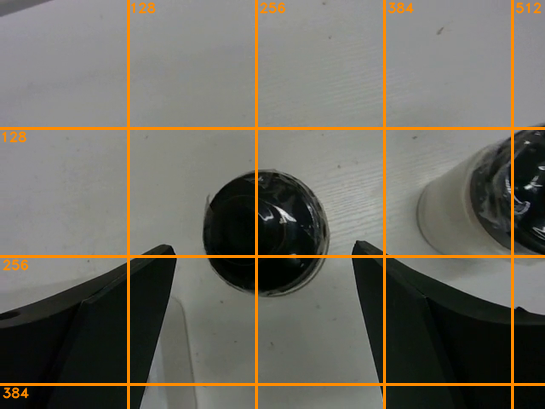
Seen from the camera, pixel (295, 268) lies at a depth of 14.4 centimetres.
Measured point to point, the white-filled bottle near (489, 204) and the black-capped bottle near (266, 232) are 10.2 centimetres apart.
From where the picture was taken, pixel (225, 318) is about 25.5 centimetres away.
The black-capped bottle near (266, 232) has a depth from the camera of 12.1 centimetres.
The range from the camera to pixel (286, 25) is 28.4 centimetres.
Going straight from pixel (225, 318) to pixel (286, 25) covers 24.5 centimetres.
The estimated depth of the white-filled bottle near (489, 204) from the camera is 14.7 centimetres.
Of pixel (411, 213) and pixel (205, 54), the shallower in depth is pixel (411, 213).
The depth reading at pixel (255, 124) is 27.4 centimetres.
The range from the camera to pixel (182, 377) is 24.9 centimetres.
